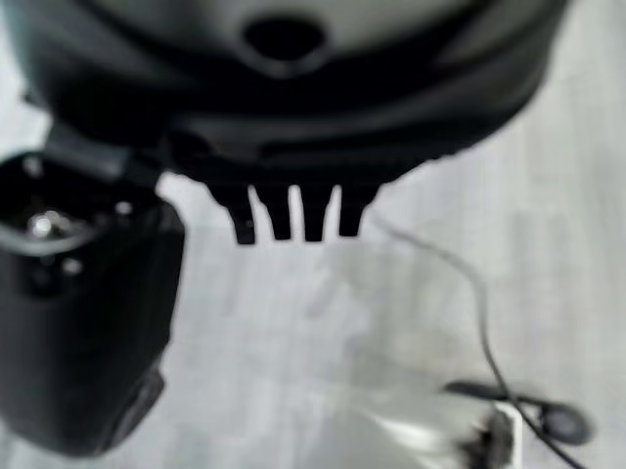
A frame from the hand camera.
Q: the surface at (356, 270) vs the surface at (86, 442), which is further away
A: the surface at (356, 270)
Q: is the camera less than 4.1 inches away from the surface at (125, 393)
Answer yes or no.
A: yes
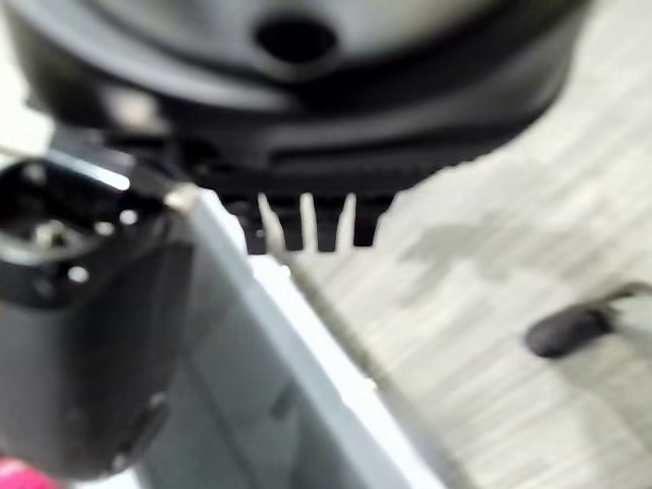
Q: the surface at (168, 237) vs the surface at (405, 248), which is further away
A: the surface at (405, 248)
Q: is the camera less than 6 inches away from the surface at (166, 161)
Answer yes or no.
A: yes
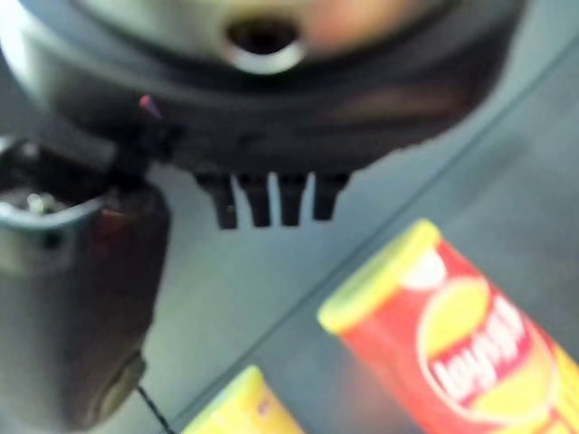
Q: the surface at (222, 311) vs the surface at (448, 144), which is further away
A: the surface at (222, 311)
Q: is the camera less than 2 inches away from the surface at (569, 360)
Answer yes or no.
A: no
